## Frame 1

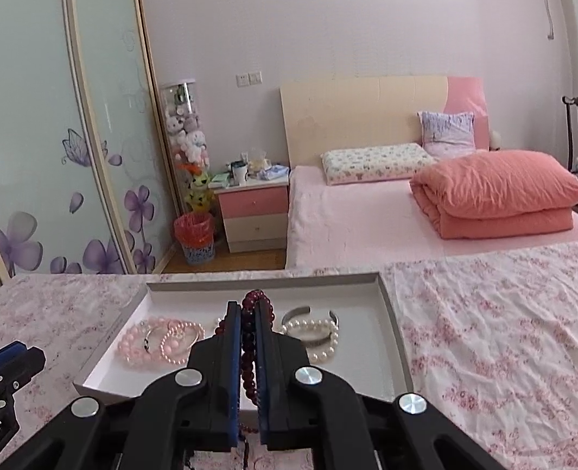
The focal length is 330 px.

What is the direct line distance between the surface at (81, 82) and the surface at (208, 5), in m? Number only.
1.1
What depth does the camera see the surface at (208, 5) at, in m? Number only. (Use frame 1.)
1.9
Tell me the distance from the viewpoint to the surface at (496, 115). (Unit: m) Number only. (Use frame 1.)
2.1
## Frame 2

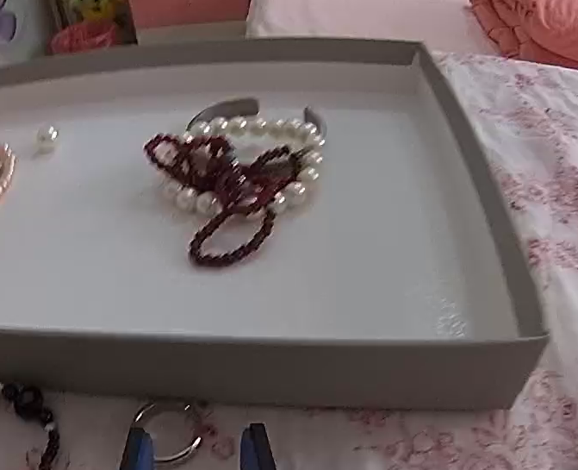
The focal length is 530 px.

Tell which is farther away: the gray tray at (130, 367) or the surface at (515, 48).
surface at (515, 48)
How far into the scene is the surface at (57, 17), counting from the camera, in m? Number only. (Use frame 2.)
2.1
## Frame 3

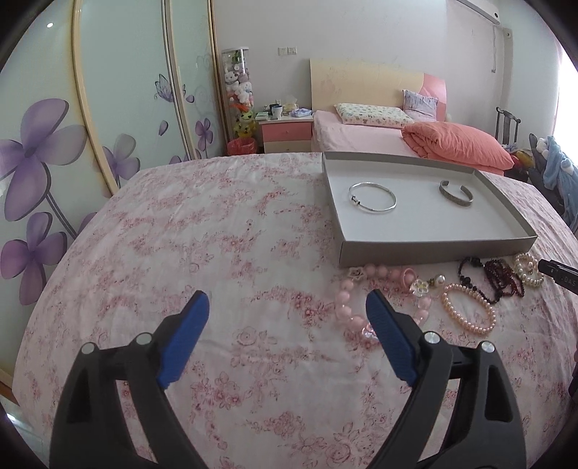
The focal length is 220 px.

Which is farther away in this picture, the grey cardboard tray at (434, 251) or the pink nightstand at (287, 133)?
pink nightstand
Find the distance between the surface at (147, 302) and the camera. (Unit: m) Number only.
0.2
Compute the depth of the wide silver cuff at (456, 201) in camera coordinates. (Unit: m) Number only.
0.3
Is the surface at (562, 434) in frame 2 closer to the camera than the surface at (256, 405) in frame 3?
no
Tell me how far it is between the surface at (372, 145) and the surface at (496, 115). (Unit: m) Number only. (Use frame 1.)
1.1
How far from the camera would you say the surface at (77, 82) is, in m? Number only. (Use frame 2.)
0.3
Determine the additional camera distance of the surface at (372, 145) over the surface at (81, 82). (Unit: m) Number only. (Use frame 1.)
0.9
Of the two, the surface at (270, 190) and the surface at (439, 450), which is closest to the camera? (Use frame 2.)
surface at (439, 450)
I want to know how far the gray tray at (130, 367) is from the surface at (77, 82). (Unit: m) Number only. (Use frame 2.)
0.2
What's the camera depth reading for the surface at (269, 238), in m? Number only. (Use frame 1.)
2.2
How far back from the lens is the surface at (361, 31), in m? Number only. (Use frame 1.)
1.9
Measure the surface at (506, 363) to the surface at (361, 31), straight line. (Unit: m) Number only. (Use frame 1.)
2.2
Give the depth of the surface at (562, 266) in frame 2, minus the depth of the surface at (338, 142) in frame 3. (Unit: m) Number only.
-1.1
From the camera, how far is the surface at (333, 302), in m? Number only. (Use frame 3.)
0.2
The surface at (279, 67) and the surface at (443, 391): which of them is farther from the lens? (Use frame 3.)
surface at (279, 67)
